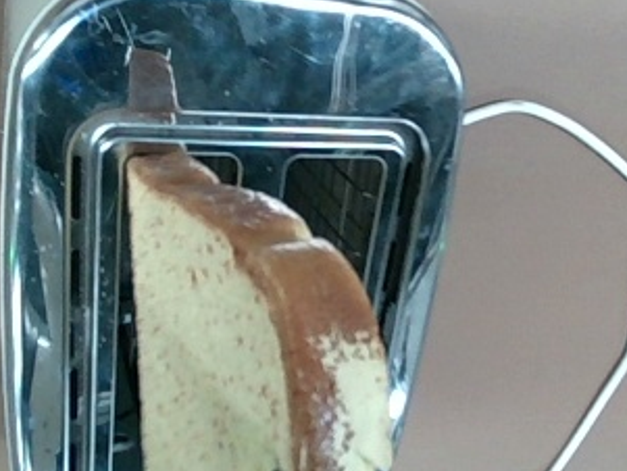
(1) Camera distance of the toaster seen at <392, 142>?
Solution: About 0.279 m
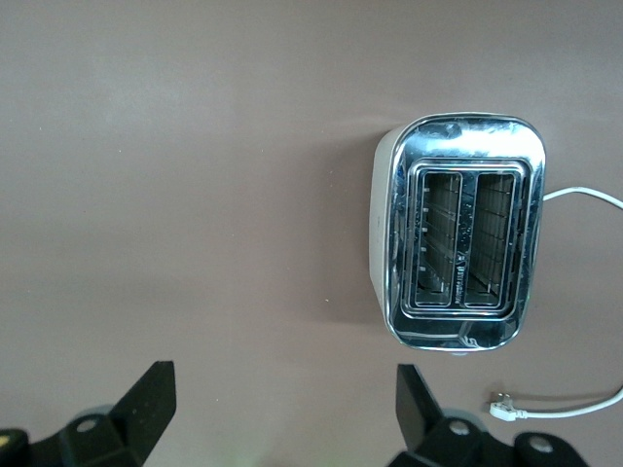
(2) Camera distance of the toaster seen at <461, 244>?
Solution: About 0.379 m
